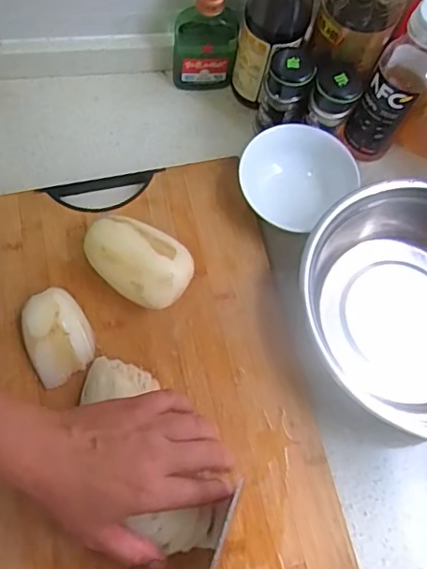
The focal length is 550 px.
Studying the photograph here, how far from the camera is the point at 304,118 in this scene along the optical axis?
53.1 centimetres

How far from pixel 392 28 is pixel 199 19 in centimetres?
18.1

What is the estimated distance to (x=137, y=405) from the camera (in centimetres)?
41.9

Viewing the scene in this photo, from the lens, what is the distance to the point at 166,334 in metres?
0.485

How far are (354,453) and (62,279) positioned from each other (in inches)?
11.45

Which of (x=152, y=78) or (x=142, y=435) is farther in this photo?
(x=152, y=78)

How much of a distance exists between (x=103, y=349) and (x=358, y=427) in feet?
0.740

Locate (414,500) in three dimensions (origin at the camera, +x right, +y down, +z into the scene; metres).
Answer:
(0.163, 0.173, 0.486)

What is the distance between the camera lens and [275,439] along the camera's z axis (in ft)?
1.536

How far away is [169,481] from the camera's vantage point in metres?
0.395

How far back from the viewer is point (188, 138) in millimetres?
569

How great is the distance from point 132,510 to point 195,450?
0.056m

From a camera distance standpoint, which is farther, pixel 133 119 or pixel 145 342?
pixel 133 119

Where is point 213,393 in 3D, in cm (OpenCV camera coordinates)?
(-0.1, 8.9, 47.5)

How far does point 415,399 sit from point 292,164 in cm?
23.8

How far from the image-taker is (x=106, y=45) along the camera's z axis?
55.2 cm

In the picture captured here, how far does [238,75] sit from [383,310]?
276 millimetres

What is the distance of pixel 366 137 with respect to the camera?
0.539 meters

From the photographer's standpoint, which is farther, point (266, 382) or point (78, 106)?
point (78, 106)

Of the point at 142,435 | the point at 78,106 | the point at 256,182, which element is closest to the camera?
the point at 142,435

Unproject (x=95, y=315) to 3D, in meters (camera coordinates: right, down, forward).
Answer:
(-0.104, 0.027, 0.486)

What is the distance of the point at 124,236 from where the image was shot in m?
0.457

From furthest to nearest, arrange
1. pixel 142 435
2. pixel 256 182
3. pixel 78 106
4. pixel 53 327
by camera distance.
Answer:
pixel 78 106 > pixel 256 182 > pixel 53 327 > pixel 142 435
